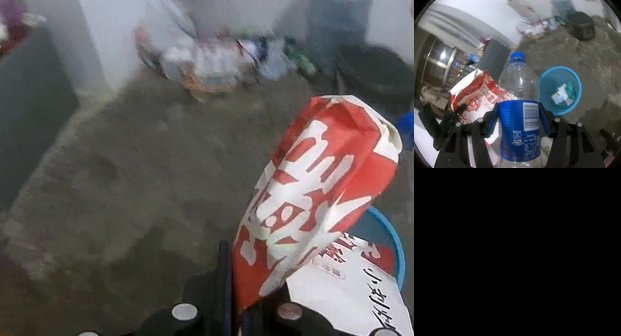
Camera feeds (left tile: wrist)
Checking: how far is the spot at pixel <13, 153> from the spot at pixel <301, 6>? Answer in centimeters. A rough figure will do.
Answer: 123
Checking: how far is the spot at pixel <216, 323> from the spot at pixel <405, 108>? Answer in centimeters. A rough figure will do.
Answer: 95
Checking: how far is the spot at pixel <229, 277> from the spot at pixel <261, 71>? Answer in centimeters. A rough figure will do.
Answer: 107
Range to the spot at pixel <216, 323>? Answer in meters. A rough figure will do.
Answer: 0.07
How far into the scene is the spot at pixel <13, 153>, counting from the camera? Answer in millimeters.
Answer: 872
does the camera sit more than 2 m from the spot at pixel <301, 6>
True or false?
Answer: False.
